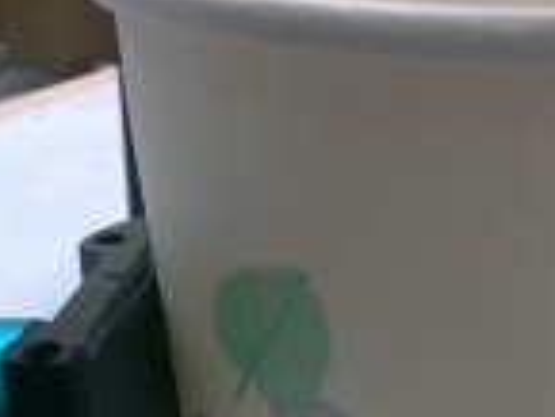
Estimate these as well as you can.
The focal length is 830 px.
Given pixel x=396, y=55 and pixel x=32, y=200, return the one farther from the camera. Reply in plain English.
The more distant is pixel x=32, y=200.
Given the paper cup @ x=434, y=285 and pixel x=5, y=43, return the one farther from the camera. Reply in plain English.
The more distant is pixel x=5, y=43.
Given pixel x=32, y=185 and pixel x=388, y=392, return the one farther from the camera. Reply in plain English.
The more distant is pixel x=32, y=185.
